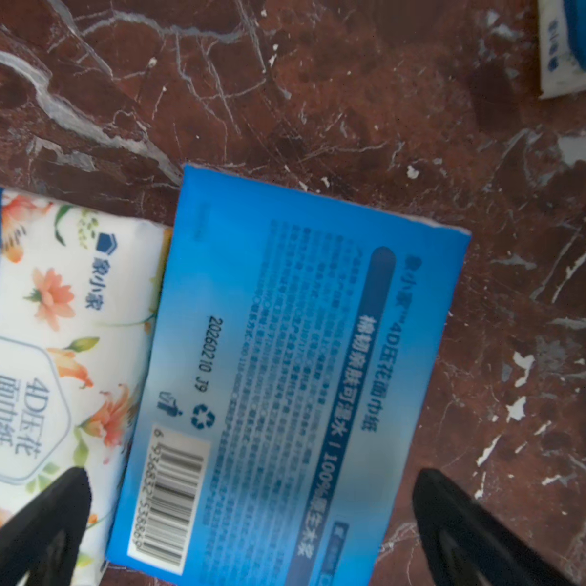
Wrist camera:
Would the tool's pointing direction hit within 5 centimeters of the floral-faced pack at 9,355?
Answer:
No.
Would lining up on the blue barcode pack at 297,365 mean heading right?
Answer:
Yes.
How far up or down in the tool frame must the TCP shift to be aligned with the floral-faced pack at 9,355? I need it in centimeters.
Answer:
Up: 2.6 centimeters.
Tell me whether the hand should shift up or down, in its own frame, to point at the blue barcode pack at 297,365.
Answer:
Up.
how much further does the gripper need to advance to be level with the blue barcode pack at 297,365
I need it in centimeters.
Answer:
Approximately 1.7 centimeters.
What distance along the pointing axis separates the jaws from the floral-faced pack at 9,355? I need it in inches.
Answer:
Approximately 0.8 inches.
